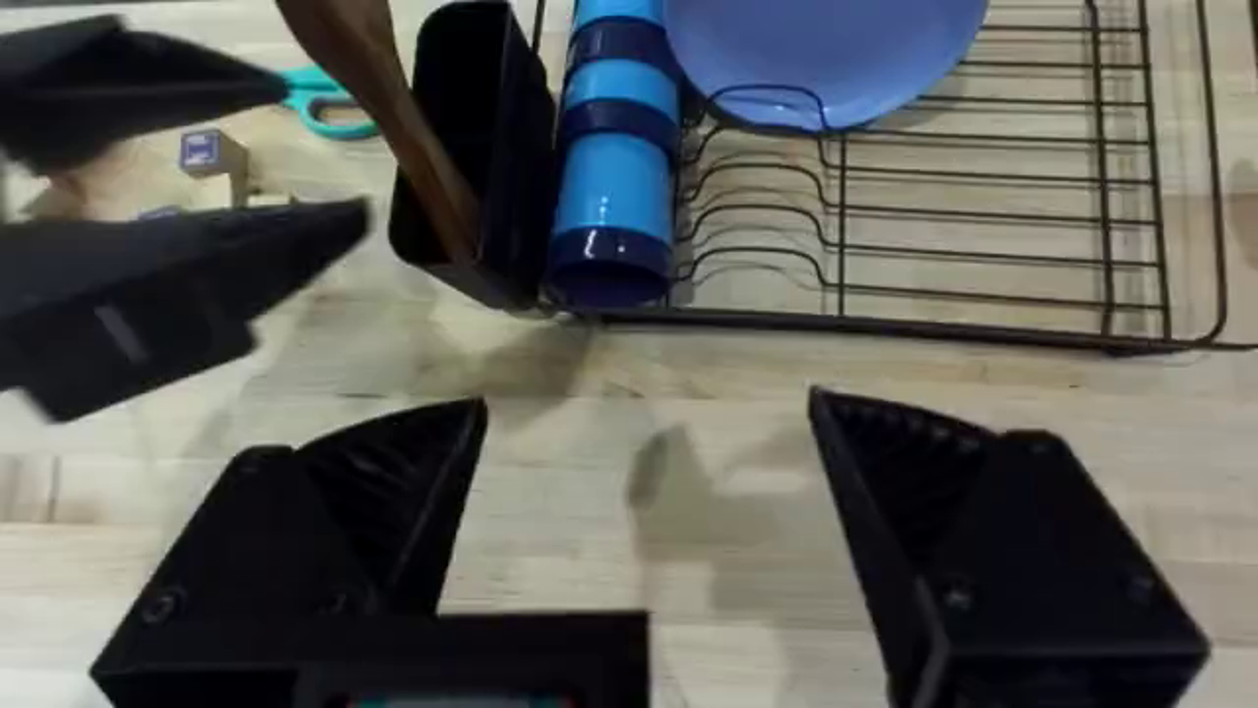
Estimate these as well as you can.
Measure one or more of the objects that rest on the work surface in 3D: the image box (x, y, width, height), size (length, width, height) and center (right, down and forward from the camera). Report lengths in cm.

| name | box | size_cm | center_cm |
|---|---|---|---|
| wooden block | [179, 128, 69, 53] | [3.6, 3.2, 3.2] | [-29.7, -14.0, 52.2] |

